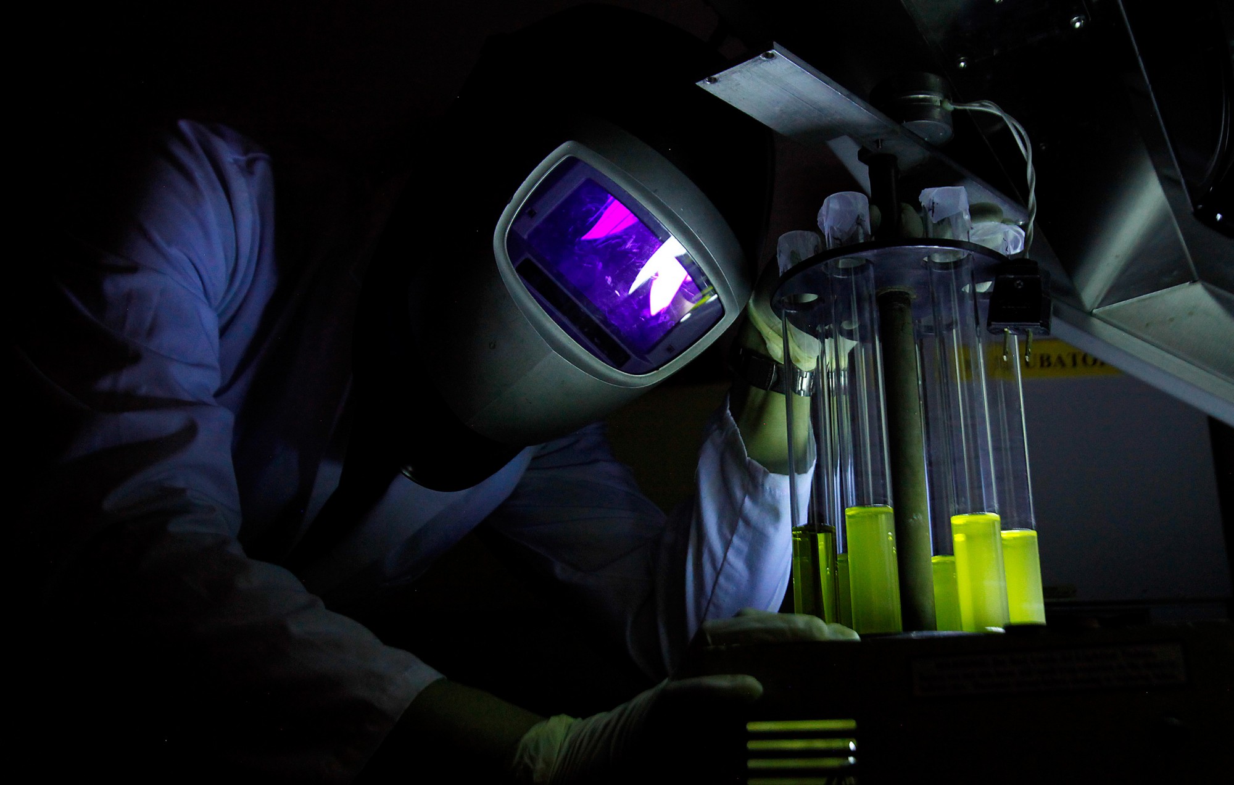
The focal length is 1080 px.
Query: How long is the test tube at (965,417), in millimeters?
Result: 251 mm
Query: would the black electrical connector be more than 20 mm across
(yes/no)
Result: yes
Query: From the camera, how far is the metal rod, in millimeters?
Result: 604 mm
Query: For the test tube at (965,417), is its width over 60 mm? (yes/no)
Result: no
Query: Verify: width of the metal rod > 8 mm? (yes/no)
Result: yes
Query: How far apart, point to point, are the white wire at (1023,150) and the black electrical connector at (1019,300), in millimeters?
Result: 121 mm
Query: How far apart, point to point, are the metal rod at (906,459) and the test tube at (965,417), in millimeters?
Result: 45 mm
